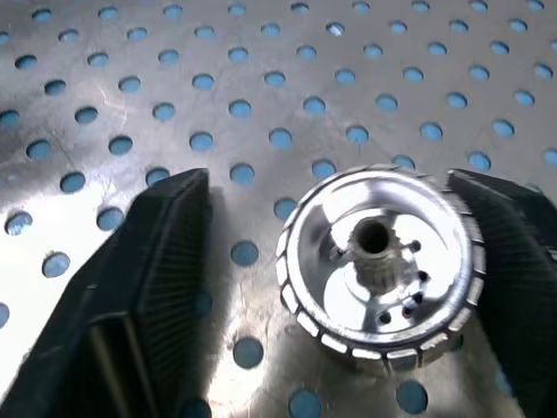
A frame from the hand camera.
Need depth of the ribbed silver metal roller near (381,252) from the camera.
[1] 3.9 cm
[2] 8.5 cm

2

Ignore everything else; how wide is the ribbed silver metal roller near (381,252)?
[1] 3.6 cm
[2] 7.0 cm

1

